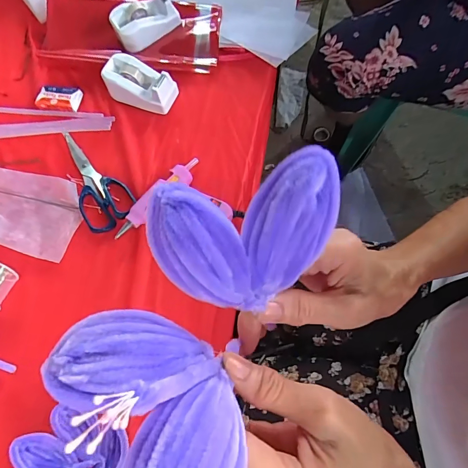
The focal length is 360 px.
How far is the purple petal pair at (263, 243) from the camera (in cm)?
16.3
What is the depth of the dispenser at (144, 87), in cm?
53.6
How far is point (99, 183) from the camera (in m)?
0.495
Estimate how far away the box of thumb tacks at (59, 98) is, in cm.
55.0
